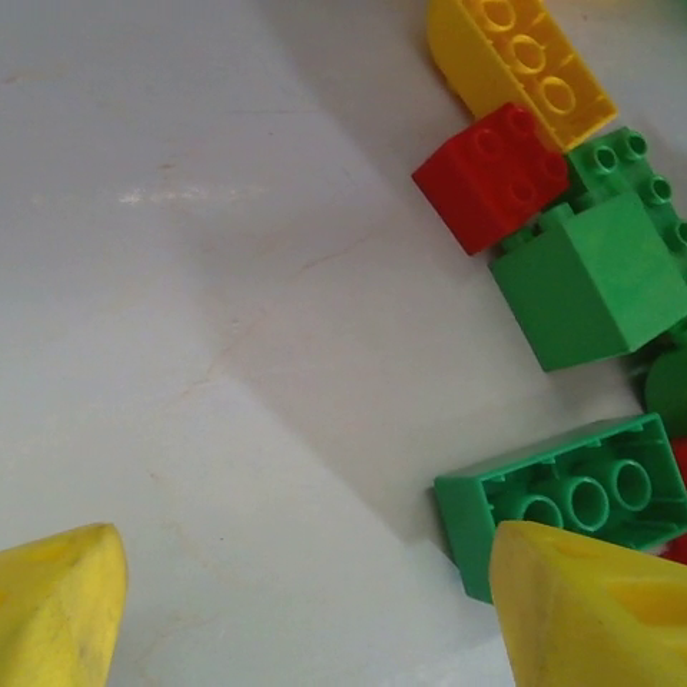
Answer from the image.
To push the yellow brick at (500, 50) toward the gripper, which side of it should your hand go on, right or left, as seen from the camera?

Right

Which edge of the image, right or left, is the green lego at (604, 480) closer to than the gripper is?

Right

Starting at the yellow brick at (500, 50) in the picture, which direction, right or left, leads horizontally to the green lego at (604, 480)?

Right

